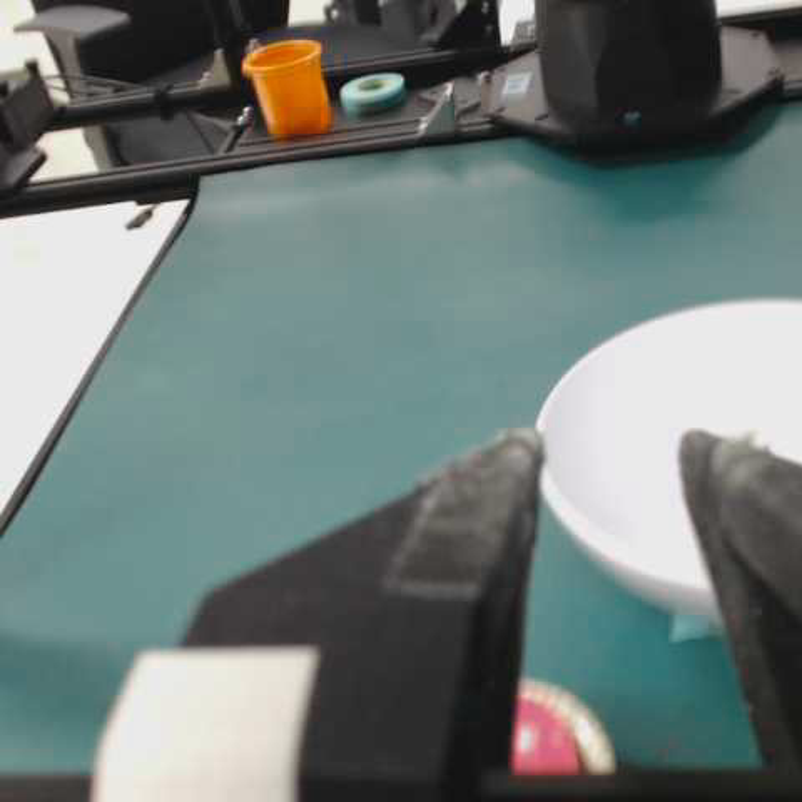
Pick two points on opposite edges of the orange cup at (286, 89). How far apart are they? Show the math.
Physical size ~ 4.8 cm
Edges: (256, 94), (324, 83)
Apparent size = sqrt((324 - 256)**2 + (94 - 83)**2) = 69 px
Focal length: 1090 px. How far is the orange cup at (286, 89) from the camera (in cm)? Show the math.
Distance from the camera = focal length * physical size / apparent size = 1090 * 4.8 / 69 = 75.8 cm
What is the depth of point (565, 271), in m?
0.58
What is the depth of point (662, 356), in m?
0.41
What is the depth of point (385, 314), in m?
0.57
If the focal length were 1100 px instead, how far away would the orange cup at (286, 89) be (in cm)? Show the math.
Distance from the camera = focal length * physical size / apparent size = 1100 * 4.8 / 69 = 76.5 cm
